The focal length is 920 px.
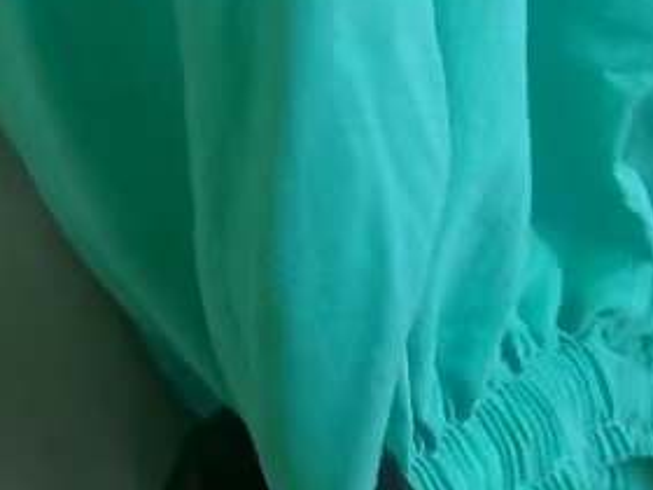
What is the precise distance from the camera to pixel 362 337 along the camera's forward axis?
63 mm

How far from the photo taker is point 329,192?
0.203ft

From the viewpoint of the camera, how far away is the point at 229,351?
2.60 inches

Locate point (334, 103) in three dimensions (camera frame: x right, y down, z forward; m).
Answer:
(0.000, -0.009, 0.062)

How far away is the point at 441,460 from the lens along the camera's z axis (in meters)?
0.11

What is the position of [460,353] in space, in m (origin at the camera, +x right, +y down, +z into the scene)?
(0.015, 0.012, 0.105)

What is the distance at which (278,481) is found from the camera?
0.06 meters

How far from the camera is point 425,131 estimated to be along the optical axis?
6.8 cm

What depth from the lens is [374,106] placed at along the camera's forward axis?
0.06 m

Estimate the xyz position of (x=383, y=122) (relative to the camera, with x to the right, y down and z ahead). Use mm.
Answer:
(4, -8, 64)

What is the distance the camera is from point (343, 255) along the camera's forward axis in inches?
2.45

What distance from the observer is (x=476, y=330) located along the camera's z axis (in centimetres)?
10.4
